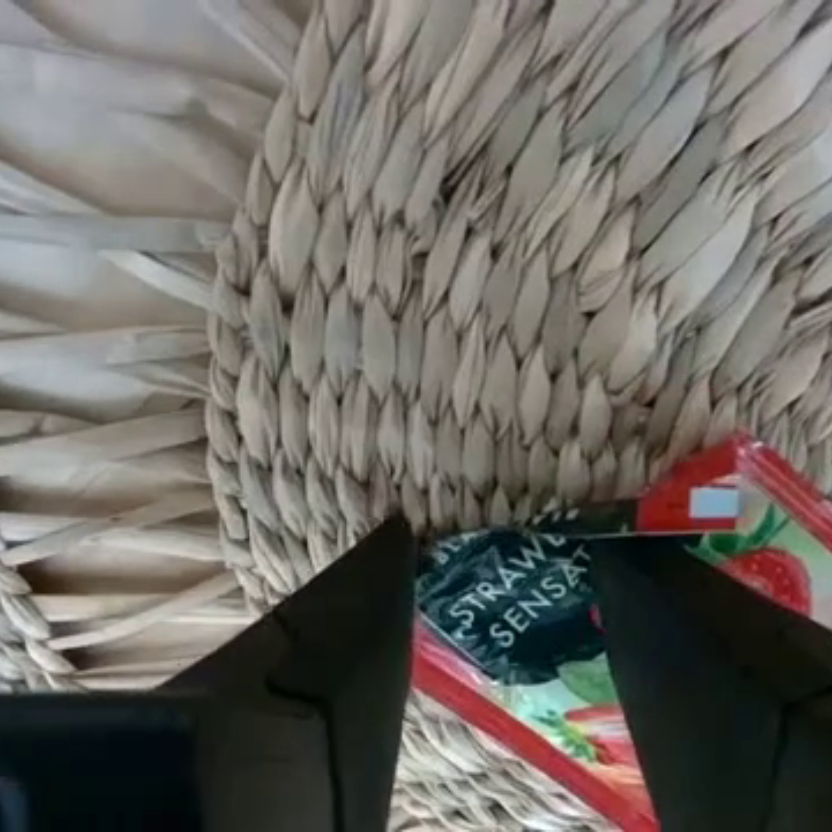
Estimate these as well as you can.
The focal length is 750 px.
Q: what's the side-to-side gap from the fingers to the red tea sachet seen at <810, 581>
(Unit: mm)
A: Approximately 34 mm right.
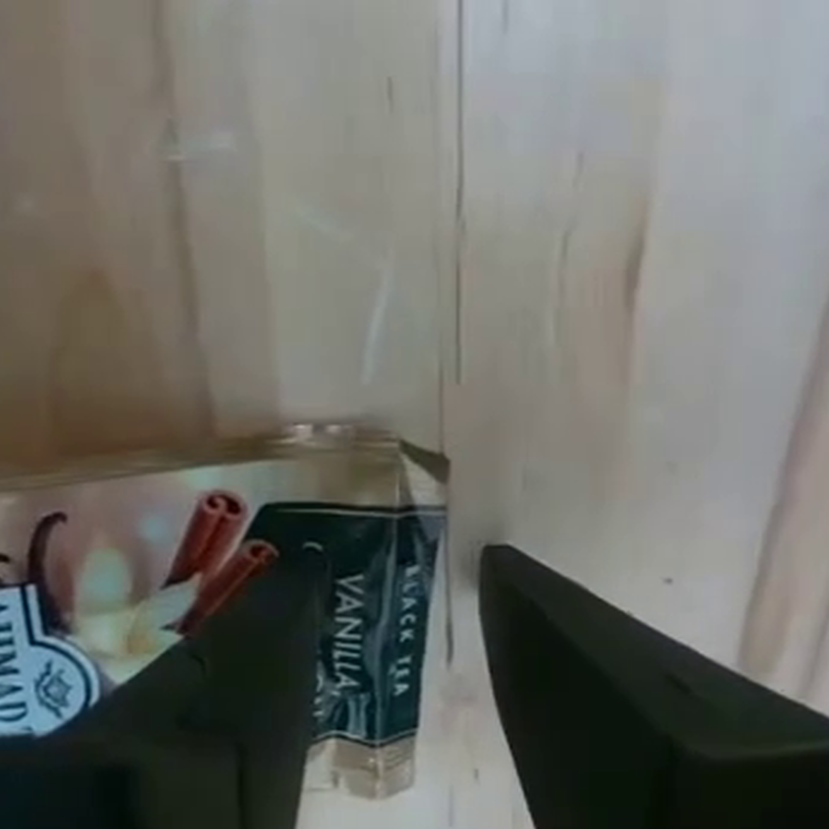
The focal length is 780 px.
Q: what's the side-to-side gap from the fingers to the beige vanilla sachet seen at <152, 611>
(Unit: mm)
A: Approximately 29 mm left.
